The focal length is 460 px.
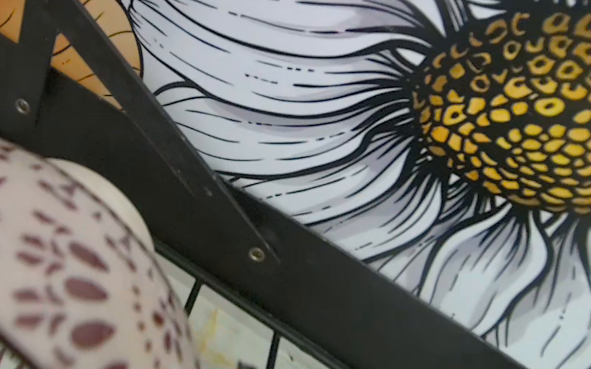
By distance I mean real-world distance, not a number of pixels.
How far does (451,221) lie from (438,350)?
6.3cm

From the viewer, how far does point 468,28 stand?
17.8cm

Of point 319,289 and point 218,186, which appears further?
point 319,289

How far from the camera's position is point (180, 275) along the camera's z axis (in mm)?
179

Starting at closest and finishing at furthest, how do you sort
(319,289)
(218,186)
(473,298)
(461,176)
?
(218,186) → (319,289) → (461,176) → (473,298)

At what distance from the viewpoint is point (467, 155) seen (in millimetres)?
206

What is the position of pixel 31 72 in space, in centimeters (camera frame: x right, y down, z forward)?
(-8.8, -3.4, 13.7)

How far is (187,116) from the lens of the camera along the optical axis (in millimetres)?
224

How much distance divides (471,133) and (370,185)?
0.156ft

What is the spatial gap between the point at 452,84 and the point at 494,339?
0.132 m

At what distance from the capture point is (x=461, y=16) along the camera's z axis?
176 millimetres

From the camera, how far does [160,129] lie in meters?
0.139

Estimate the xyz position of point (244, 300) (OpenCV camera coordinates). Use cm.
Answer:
(-2.1, 4.1, 18.2)

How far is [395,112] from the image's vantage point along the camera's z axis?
20.2cm

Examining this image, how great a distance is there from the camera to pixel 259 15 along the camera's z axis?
0.621 ft

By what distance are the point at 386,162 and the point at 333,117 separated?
0.098 feet

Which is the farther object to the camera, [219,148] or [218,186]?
[219,148]

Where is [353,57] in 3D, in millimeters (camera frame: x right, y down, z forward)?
(22, -49, 191)

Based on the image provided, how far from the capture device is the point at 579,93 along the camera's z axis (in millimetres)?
185

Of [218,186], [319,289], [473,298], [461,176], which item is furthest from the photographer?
[473,298]

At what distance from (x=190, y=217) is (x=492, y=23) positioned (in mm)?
126

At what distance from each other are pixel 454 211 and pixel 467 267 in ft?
0.100

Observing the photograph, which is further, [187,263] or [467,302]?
[467,302]
